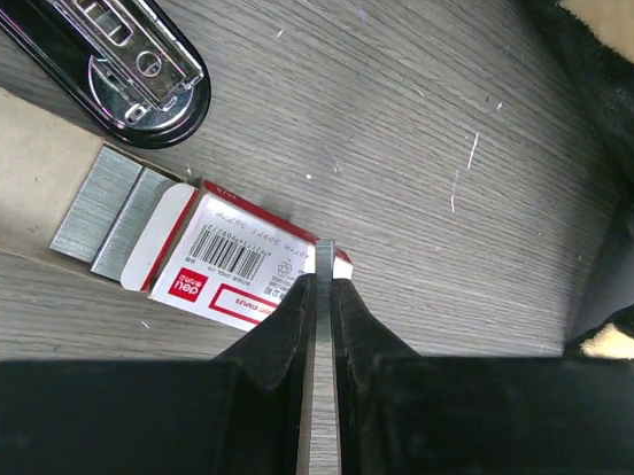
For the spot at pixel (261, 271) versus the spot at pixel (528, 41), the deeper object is the spot at pixel (528, 41).
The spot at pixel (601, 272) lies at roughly 0.290 m from the camera.
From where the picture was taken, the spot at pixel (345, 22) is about 0.163 m away.
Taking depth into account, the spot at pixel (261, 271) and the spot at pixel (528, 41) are 0.165 m apart.
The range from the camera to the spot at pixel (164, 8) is 0.136 m.
